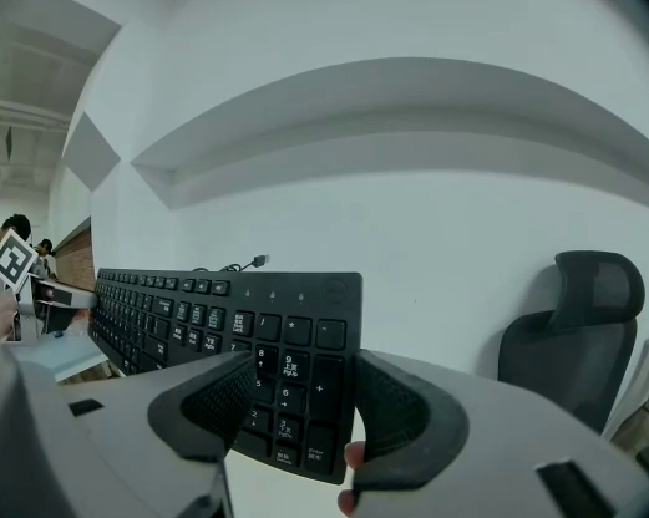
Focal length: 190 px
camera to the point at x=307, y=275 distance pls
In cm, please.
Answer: approx. 11.6 cm
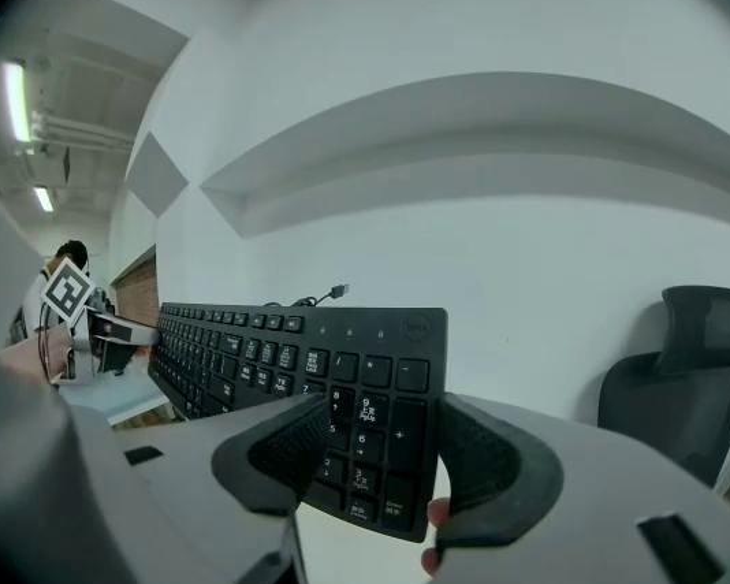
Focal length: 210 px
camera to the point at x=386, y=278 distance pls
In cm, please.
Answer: approx. 46.4 cm
